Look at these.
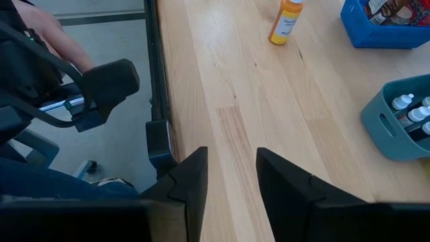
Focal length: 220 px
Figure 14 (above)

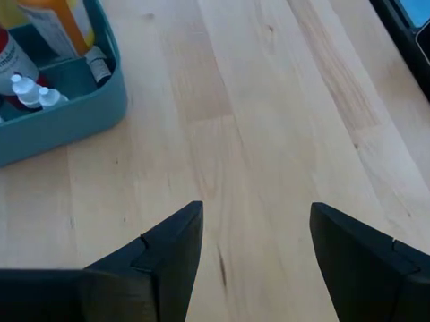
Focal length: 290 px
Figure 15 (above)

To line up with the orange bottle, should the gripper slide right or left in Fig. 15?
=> left
